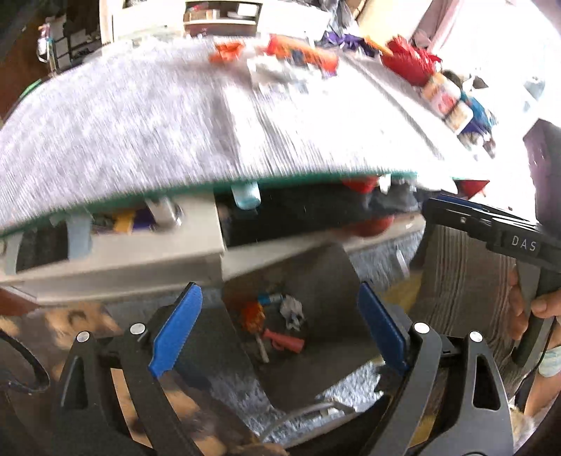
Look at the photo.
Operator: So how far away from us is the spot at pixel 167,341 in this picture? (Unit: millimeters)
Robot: In this image, the depth of the spot at pixel 167,341 is roughly 67 mm.
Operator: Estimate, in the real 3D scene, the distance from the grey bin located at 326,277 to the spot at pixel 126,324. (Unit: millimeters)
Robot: The real-world distance between the grey bin located at 326,277 and the spot at pixel 126,324 is approximately 443 mm.
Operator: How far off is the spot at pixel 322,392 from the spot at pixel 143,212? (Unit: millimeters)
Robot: The distance from the spot at pixel 143,212 to the spot at pixel 322,392 is 343 mm.
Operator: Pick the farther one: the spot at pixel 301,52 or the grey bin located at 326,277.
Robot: Between the spot at pixel 301,52 and the grey bin located at 326,277, the one lying at greater depth is the grey bin located at 326,277.
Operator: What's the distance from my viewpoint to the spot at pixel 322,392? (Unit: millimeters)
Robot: The spot at pixel 322,392 appears at a camera distance of 209 mm.
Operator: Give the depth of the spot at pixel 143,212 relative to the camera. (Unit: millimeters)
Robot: The depth at the spot at pixel 143,212 is 264 mm.
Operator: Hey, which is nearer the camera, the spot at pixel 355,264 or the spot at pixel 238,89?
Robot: In the depth comparison of the spot at pixel 355,264 and the spot at pixel 238,89, the closer one is the spot at pixel 238,89.
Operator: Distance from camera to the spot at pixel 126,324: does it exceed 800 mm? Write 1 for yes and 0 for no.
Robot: 0
